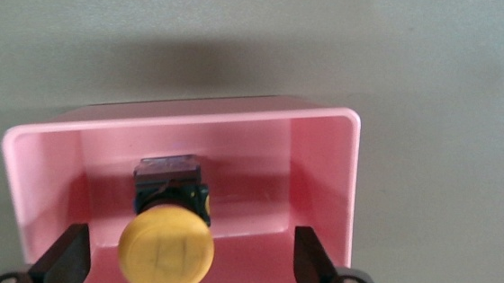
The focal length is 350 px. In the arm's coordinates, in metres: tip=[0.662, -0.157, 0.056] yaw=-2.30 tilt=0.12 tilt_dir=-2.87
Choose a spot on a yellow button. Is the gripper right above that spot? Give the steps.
Yellow button: pixel (166, 245)
Going straight down, the gripper lands at: (195, 234)
Offset right in the image ≈ -0.012 m
Offset up in the image ≈ 0.012 m, ignoring height (the point only appears below the landing spot because of the viewpoint)
Image right, in the arm's axes = (cos(yaw), sin(yaw)) = (cos(-2.30), sin(-2.30)) = (-0.666, -0.746)
Image up, in the arm's axes = (-sin(yaw), cos(yaw)) = (0.746, -0.666)
Move = offset right × image right + offset up × image up = -0.012 × (-0.666, -0.746) + 0.012 × (0.746, -0.666) = (0.017, 0.001) m
Goal = tip + move = (0.662, -0.157) + (0.017, 0.001) = (0.679, -0.156) m
Distance to move = √(0.017² + 0.001²) = 0.017 m
Lined up (within 0.02 m)? 0.017 < 0.02, so yes
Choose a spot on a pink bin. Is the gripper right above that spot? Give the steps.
Pink bin: pixel (279, 155)
Going straight down, the gripper lands at: (195, 234)
Offset right in the image ≈ 0.056 m
Offset up in the image ≈ 0.019 m
Image right, in the arm's axes = (cos(yaw), sin(yaw)) = (cos(-2.30), sin(-2.30)) = (-0.666, -0.746)
Image up, in the arm's axes = (-sin(yaw), cos(yaw)) = (0.746, -0.666)
Move = offset right × image right + offset up × image up = 0.056 × (-0.666, -0.746) + 0.019 × (0.746, -0.666) = (-0.023, -0.054) m
Goal = tip + move = (0.662, -0.157) + (-0.023, -0.054) = (0.639, -0.211) m
Distance to move = √((-0.023)² + (-0.054)²) = 0.059 m
Lined up (within 0.02 m)? 0.059 ≥ 0.02, so no
